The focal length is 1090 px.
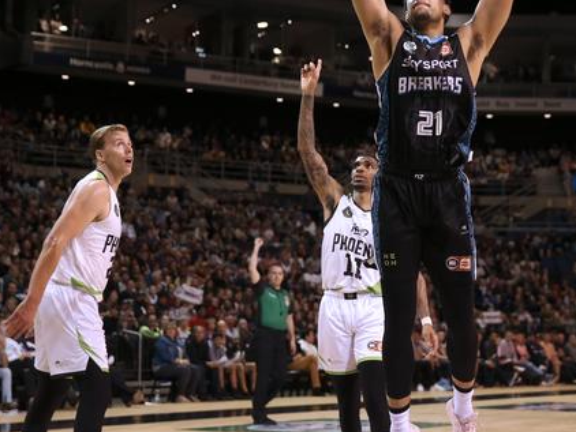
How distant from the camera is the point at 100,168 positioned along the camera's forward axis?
5900mm

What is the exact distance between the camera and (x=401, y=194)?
198 inches

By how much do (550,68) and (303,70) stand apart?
36391 millimetres

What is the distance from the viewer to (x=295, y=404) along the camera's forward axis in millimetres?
16173

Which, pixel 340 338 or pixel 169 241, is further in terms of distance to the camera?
pixel 169 241

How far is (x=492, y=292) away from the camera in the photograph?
90.5 ft

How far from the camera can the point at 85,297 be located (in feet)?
18.9

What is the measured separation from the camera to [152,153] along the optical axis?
3115 cm

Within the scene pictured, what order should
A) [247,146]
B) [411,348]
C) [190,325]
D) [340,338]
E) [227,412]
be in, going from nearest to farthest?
[411,348]
[340,338]
[227,412]
[190,325]
[247,146]

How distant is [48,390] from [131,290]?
523 inches

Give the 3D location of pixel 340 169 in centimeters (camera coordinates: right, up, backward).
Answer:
(165, 146, -3427)

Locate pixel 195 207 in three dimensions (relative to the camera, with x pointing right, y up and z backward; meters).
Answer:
(-2.31, 0.21, -27.49)

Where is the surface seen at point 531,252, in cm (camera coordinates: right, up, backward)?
(715, -108, -3193)

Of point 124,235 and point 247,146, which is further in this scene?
point 247,146

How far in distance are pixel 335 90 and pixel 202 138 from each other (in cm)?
467

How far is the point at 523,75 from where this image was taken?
130 feet

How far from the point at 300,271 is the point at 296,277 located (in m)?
0.61

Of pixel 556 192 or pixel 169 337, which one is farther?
pixel 556 192

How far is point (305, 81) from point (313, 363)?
1239 centimetres

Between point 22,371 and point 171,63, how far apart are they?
66.2 ft

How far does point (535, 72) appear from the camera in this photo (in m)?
39.8

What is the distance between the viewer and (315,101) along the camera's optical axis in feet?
119

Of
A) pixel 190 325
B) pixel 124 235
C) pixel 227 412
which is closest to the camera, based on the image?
pixel 227 412
